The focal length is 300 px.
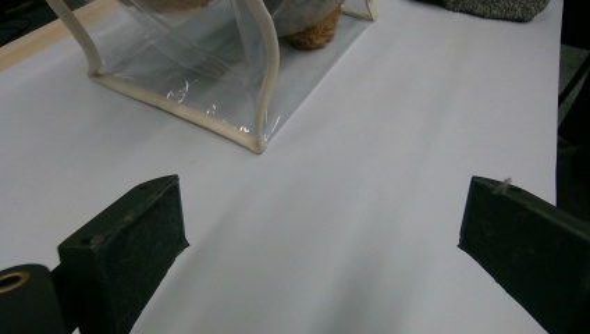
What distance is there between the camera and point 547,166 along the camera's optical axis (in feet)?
0.79

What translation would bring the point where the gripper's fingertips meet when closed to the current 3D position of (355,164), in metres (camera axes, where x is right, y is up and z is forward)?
(0.039, 0.009, 0.130)

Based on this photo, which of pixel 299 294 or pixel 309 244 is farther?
pixel 309 244

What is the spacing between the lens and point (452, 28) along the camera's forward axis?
0.36 metres

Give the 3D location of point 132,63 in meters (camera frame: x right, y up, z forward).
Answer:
(-0.175, 0.112, 0.324)

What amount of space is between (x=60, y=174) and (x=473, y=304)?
12.14 inches

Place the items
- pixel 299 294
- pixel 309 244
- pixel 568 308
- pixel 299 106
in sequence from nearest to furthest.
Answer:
pixel 568 308
pixel 299 294
pixel 309 244
pixel 299 106

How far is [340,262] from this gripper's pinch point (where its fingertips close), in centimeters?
10.0

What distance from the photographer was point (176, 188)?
86 millimetres

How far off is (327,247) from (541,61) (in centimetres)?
32.1

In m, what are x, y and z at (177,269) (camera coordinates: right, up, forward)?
(-0.075, -0.065, 0.192)

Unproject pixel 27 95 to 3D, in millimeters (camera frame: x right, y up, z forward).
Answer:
(-264, 71, 295)

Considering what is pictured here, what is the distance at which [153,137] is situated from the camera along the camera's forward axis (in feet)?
0.86

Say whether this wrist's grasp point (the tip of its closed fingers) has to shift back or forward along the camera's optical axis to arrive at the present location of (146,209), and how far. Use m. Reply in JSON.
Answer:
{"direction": "back", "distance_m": 0.041}

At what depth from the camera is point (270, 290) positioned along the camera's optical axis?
0.18 m

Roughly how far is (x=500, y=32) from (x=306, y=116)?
27.5 cm

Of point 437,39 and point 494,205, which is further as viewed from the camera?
point 437,39

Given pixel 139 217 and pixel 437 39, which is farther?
pixel 437 39

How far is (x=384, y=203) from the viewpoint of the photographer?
0.22m

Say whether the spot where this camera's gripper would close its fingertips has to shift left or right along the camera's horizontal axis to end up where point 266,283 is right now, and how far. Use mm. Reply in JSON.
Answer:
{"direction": "left", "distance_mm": 27}

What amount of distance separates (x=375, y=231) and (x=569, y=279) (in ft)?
0.48

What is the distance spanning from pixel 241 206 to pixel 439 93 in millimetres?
218

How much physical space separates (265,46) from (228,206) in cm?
11.4

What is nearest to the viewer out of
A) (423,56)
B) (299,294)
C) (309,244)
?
(299,294)

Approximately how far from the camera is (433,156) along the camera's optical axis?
0.25 m

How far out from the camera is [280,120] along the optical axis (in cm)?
27.3

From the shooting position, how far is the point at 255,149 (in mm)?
249
